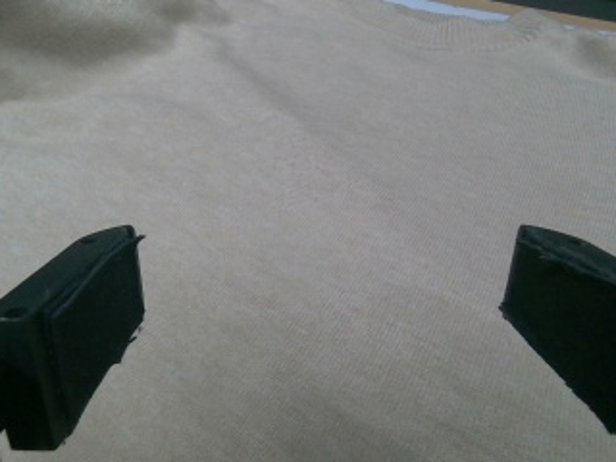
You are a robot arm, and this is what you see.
Operator: If you measured from the camera, would the point at 178,247 or the smooth sweater at 314,174 be closer?
Robot: The point at 178,247.
Operator: From this vantage point, how far off is the point at 482,181?
Robot: 8.1 inches.
Operator: How far does the camera sit from the point at 520,420?
Robot: 5.1 inches.
